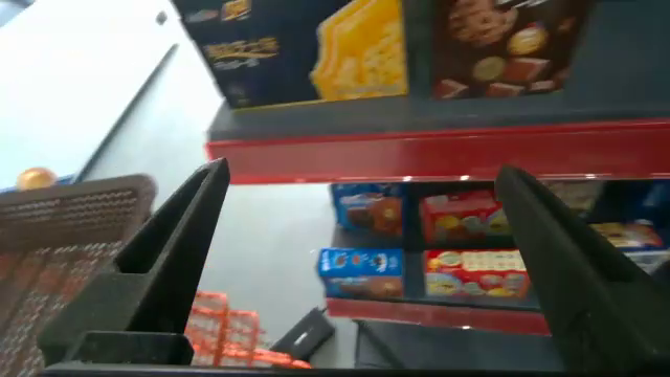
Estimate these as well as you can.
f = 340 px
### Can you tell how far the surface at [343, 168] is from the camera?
Around 30 centimeters.

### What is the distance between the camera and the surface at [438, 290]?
Around 56 centimeters.

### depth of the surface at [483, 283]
Around 53 centimeters.

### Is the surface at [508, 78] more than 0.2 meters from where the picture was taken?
Yep.

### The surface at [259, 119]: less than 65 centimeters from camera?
Yep.

